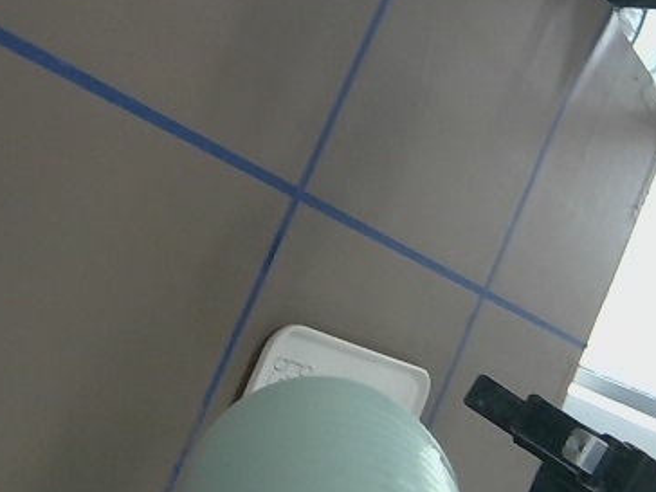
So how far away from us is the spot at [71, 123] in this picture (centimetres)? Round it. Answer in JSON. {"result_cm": 54}
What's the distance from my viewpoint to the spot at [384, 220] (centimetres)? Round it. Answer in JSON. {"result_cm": 85}
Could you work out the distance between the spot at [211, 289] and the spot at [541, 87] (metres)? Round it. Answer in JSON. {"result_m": 0.52}
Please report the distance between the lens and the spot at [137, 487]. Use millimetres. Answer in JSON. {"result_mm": 699}
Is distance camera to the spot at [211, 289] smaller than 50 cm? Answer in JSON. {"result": false}
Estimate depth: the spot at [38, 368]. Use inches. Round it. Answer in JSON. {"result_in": 23}
